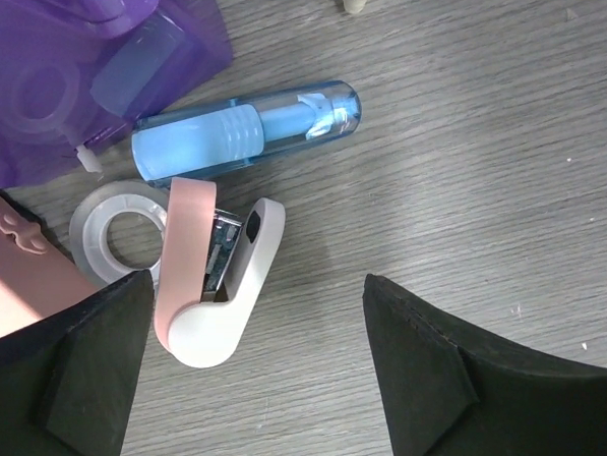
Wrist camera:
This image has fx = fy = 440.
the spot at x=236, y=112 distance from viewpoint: 157 mm
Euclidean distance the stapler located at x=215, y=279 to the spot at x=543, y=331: 138 mm
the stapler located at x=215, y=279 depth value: 156 mm
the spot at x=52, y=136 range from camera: 135 mm
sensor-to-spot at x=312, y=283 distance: 184 mm
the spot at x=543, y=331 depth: 191 mm
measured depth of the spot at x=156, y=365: 189 mm
